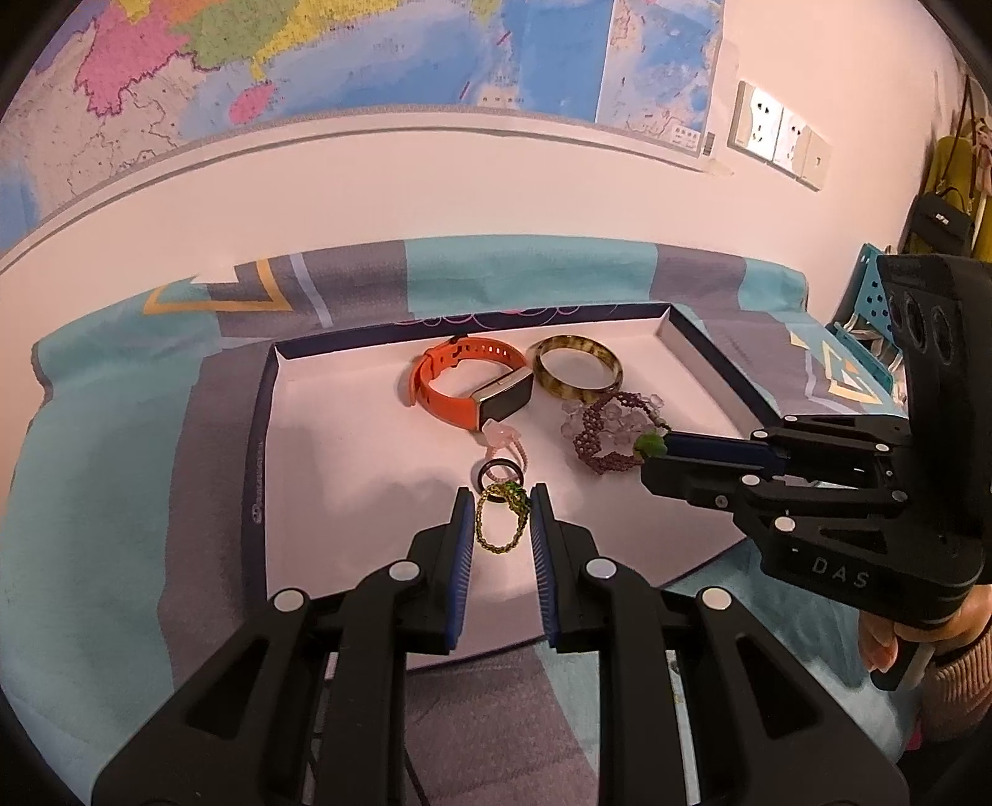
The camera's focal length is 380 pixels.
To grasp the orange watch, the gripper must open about 66 millimetres.
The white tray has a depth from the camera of 181 millimetres.
